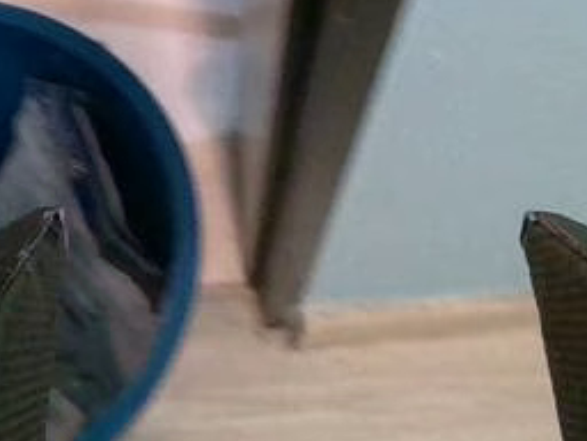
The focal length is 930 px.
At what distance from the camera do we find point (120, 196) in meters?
0.57

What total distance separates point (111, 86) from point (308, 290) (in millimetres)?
215

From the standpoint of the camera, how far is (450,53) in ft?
1.20

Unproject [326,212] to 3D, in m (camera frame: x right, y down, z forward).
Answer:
(0.018, -0.005, 0.516)

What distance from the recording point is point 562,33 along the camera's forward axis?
0.36 metres

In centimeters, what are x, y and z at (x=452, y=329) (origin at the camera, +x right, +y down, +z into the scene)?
(12.7, 8.6, 77.4)

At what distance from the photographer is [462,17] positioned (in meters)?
0.34

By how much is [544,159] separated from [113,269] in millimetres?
258

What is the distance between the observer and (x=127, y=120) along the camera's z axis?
523 millimetres

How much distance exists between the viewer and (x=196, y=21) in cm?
86.1

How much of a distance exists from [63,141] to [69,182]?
0.084 ft

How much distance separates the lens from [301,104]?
44.1 centimetres

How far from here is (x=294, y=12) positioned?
0.39 meters

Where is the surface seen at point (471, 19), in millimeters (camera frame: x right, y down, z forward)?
(65, -74, 342)

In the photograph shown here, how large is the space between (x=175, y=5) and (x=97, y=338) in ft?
1.18

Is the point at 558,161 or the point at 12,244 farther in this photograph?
the point at 558,161

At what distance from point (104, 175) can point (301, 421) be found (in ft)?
1.01

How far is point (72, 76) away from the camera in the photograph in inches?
21.29

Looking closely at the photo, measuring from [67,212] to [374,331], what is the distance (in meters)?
0.28
